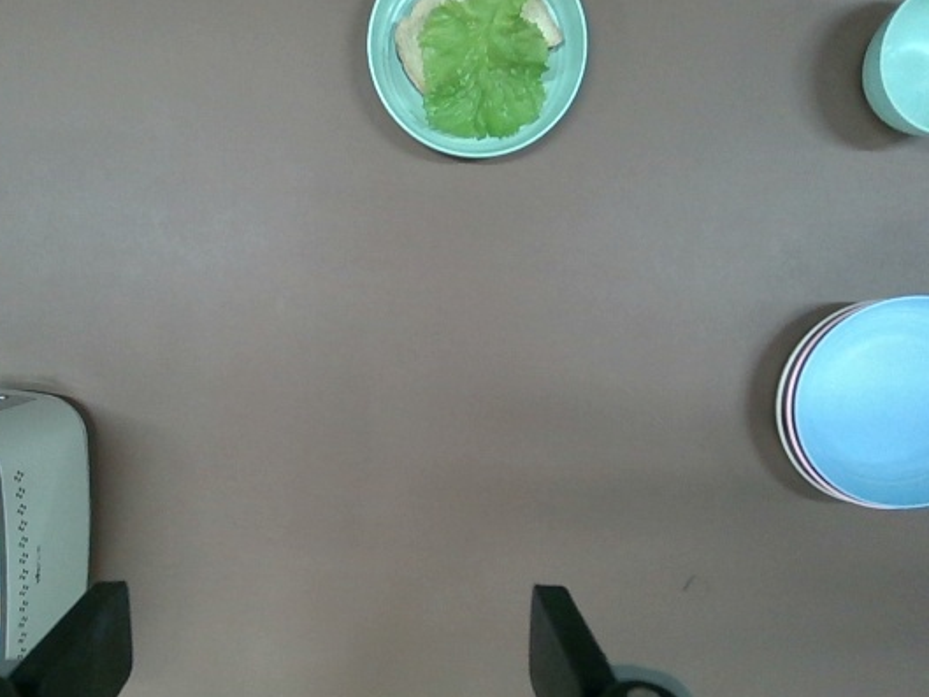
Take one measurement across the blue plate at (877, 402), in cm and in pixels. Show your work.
Physical span: about 18.6 cm
Edge pixels: (861, 309), (861, 502)
Apparent span = 502 - 309 = 193 px
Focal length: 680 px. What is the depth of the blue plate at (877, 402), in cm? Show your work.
Distance from the camera = focal length * physical span / apparent span = 680 * 18.6 / 193 = 65.5 cm
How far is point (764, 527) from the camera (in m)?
0.68
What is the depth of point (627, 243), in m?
0.65
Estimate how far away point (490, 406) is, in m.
0.67
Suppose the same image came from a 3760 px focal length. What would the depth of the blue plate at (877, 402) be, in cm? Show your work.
Distance from the camera = focal length * physical span / apparent span = 3760 * 18.6 / 193 = 362.4 cm
